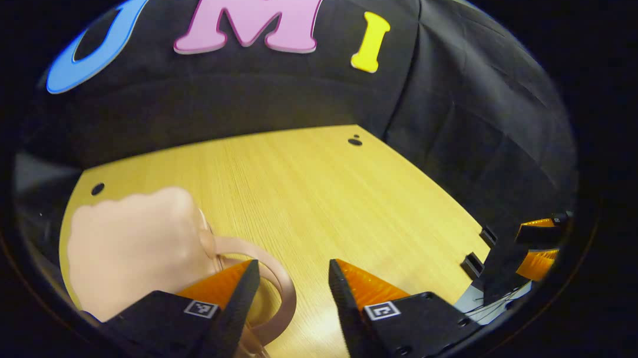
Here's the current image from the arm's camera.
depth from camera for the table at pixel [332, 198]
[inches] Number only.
16.3
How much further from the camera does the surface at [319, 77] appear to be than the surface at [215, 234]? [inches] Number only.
8.2
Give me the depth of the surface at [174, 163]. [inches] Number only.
15.7
